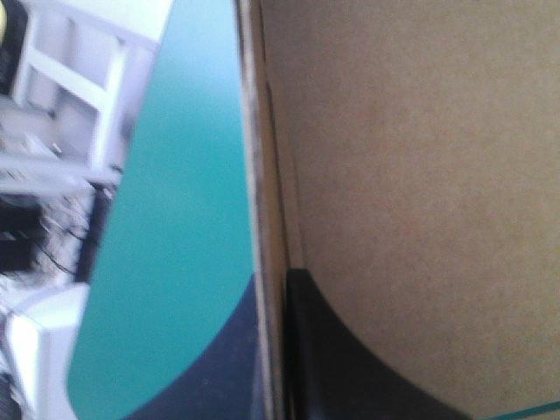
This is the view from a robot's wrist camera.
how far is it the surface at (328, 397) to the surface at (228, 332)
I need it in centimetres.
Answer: Around 2.8 cm.
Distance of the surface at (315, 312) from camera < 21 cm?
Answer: yes
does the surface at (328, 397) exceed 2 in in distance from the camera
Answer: yes
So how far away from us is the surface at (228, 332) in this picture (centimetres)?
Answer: That's 8.5 cm.
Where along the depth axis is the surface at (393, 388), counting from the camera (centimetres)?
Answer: Roughly 6.5 cm.
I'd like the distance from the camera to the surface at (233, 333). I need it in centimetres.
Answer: That's 8.5 cm.
